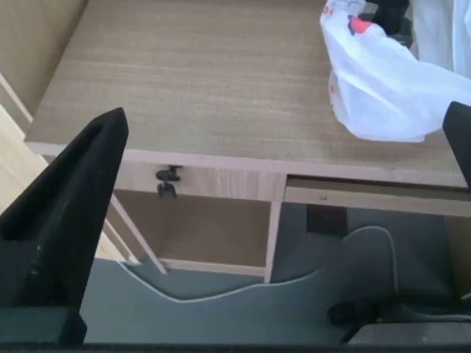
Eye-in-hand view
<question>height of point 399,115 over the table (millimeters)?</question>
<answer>58mm</answer>
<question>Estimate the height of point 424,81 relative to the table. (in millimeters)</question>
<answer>94mm</answer>
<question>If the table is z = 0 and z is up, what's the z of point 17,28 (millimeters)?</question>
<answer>66mm</answer>
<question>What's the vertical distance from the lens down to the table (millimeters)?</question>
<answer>414mm</answer>
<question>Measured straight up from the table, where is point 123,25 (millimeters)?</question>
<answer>0mm</answer>
